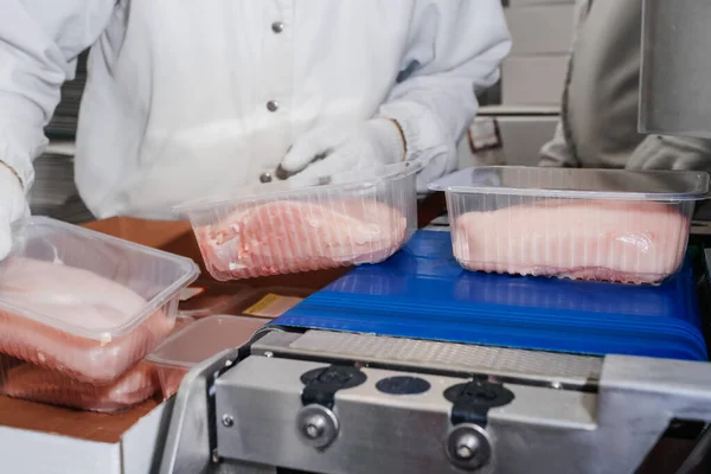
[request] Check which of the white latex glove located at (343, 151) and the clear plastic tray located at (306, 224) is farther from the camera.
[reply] The white latex glove
